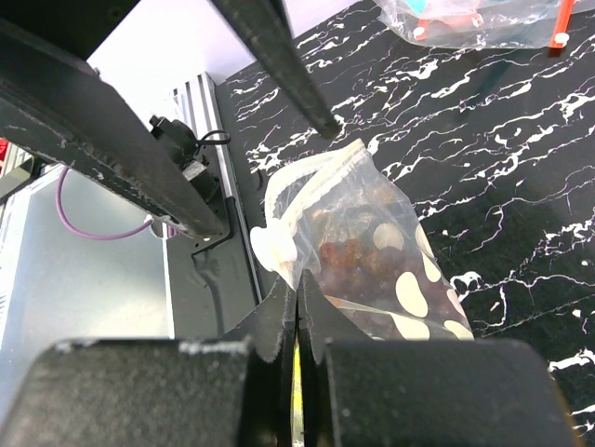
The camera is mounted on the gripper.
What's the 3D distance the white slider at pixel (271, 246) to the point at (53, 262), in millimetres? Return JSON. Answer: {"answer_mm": 679}
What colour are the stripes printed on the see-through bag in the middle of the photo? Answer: It has pale dots, not stripes
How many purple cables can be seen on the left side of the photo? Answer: One
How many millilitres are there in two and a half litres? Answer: There are 2,500 millilitres in two and a half litres.
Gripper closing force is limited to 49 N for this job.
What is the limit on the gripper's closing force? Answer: 49 N
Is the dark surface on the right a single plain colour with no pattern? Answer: No, it has white veins
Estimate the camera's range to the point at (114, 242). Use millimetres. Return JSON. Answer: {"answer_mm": 602}
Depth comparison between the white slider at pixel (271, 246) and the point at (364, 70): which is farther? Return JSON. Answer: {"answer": "point at (364, 70)"}
